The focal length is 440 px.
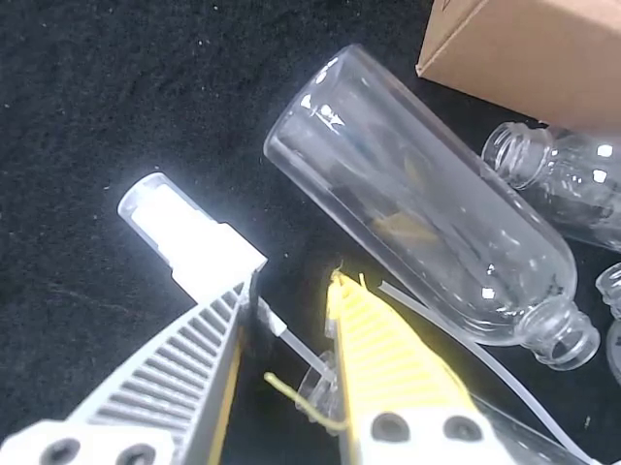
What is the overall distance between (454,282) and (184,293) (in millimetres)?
82

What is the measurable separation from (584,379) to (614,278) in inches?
1.47

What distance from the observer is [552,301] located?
0.12 meters

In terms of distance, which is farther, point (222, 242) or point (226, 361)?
point (222, 242)

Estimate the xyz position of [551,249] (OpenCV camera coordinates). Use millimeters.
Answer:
(68, 6, 119)

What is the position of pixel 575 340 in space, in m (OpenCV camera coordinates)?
(0.077, 0.031, 0.122)

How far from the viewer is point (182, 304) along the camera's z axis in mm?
139

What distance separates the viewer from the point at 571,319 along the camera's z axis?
0.12 metres

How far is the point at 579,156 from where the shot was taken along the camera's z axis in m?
0.14

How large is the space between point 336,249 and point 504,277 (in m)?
0.05

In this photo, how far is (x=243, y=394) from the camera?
13.7cm

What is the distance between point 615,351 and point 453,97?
0.341 feet

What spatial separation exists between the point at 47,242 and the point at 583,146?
0.17 meters

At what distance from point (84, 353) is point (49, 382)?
0.01 metres

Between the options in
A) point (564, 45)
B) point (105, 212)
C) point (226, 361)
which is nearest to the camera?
point (226, 361)

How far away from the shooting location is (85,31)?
0.15 m

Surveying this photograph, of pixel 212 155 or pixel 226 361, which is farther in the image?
pixel 212 155

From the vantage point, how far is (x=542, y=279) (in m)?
0.12

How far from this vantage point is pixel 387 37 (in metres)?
0.17

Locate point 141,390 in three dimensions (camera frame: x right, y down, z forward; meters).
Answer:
(-0.028, 0.029, 0.078)

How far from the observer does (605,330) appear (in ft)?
0.51

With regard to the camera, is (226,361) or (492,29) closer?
(226,361)

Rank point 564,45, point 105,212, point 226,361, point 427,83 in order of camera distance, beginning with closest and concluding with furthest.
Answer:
point 226,361, point 564,45, point 105,212, point 427,83
